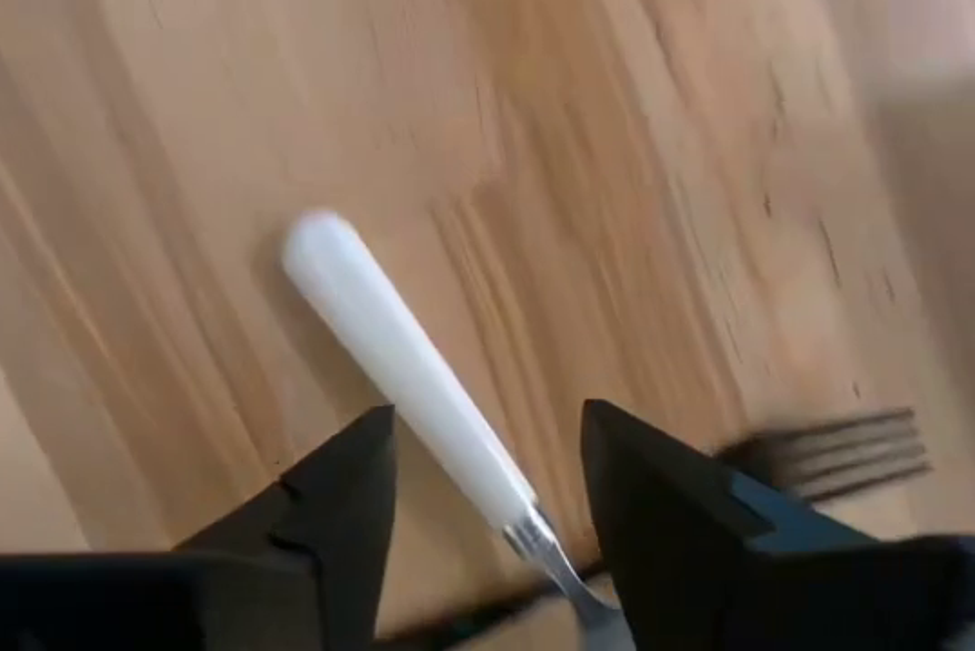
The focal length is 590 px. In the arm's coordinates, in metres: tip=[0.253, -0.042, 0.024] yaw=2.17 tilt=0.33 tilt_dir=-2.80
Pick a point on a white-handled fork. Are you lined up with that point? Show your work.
White-handled fork: pixel (408, 370)
Where the gripper would land: (468, 401)
Error right in the image: about -0.014 m
Error up in the image: about 0.007 m
Image right, in the arm's axes = (cos(yaw), sin(yaw)) = (cos(2.17), sin(2.17)) = (-0.564, 0.826)
Image up, in the arm's axes = (-sin(yaw), cos(yaw)) = (-0.826, -0.564)
Move = error right * image right + error up * image up = -0.014 * (-0.564, 0.826) + 0.007 * (-0.826, -0.564) = (0.002, -0.016) m
Target = tip + move = (0.253, -0.042) + (0.002, -0.016) = (0.255, -0.058) m
Length of the move = sqrt(0.002^2 + (-0.016)^2) = 0.016 m
Lined up (within 0.02 m)? 0.016 < 0.02, so yes
